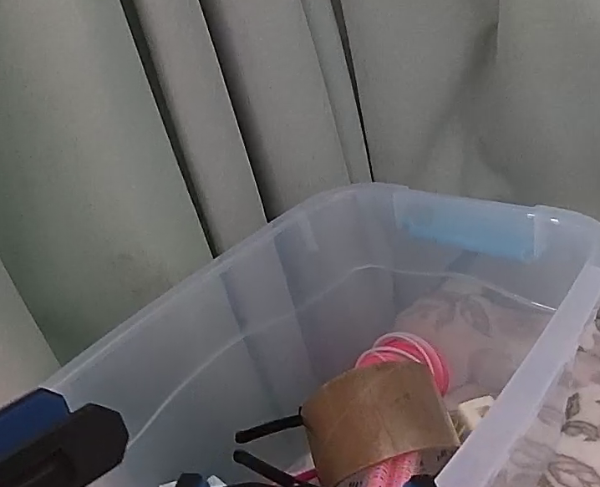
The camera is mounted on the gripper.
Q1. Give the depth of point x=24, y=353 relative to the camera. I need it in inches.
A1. 9.7 in

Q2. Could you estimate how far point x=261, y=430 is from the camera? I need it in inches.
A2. 12.6 in

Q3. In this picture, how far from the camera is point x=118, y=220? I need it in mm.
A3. 325 mm

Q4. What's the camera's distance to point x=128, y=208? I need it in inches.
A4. 12.8 in

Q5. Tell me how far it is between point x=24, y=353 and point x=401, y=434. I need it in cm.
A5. 20.7 cm

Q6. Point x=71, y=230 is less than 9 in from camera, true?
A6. no

